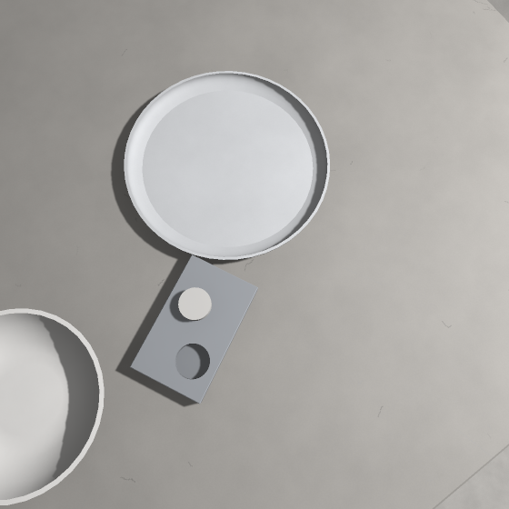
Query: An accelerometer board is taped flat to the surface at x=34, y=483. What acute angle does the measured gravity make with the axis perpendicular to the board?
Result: 58°
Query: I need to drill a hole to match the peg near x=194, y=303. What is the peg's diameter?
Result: 0.9 inches
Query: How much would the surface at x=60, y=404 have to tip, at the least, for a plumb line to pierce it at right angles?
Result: 0°
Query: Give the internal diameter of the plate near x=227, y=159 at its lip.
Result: 6.1 inches
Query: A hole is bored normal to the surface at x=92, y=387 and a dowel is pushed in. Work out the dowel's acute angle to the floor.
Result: 41°
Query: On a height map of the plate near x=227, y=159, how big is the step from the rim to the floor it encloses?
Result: 0.4 inches
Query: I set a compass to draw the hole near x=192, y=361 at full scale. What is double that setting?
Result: 0.9 inches
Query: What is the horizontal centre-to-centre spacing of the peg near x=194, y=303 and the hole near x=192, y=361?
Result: 1.5 inches
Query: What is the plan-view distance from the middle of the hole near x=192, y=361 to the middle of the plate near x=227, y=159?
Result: 6.0 inches
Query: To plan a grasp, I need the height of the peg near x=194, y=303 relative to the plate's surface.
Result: 0.3 inches
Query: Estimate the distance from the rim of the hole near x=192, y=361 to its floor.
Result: 0.3 inches
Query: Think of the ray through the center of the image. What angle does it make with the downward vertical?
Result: 14°
